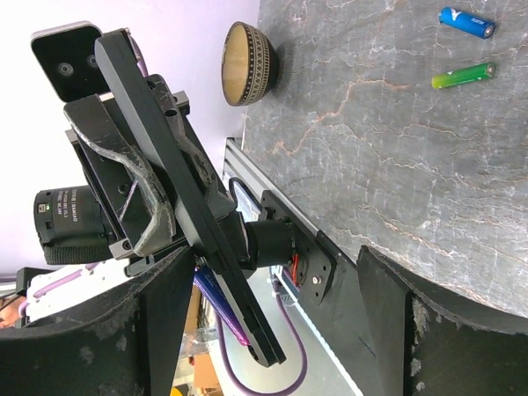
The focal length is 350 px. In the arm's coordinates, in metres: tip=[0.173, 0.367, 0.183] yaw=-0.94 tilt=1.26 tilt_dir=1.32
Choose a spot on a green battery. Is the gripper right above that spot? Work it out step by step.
Green battery: pixel (480, 72)
Where the gripper would land: (274, 253)
Offset right in the picture ≈ -0.014 m (measured in the arm's xy plane; from this camera angle, the point appears right of the landing spot)
Offset up in the picture ≈ 0.105 m
Picture right, in the arm's axes = (cos(yaw), sin(yaw)) = (cos(-0.94), sin(-0.94)) = (0.590, -0.808)
Picture up, in the arm's axes = (-sin(yaw), cos(yaw)) = (0.808, 0.590)
Move = offset right * picture right + offset up * picture up = -0.014 * (0.590, -0.808) + 0.105 * (0.808, 0.590) = (0.077, 0.073) m
Target = tip + move = (0.173, 0.367) + (0.077, 0.073) = (0.250, 0.440) m
Distance to move = sqrt(0.077^2 + 0.073^2) = 0.106 m
Lined up (within 0.02 m)? 0.106 >= 0.02, so no
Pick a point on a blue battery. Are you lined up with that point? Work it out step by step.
Blue battery: pixel (464, 21)
Where the gripper would land: (274, 253)
Offset right in the picture ≈ -0.024 m (measured in the arm's xy plane; from this camera angle, the point appears right of the landing spot)
Offset up in the picture ≈ 0.142 m
Picture right, in the arm's axes = (cos(yaw), sin(yaw)) = (cos(-0.94), sin(-0.94)) = (0.590, -0.808)
Picture up, in the arm's axes = (-sin(yaw), cos(yaw)) = (0.808, 0.590)
Move = offset right * picture right + offset up * picture up = -0.024 * (0.590, -0.808) + 0.142 * (0.808, 0.590) = (0.101, 0.103) m
Target = tip + move = (0.173, 0.367) + (0.101, 0.103) = (0.274, 0.470) m
Distance to move = sqrt(0.101^2 + 0.103^2) = 0.144 m
Lined up (within 0.02 m)? 0.144 >= 0.02, so no
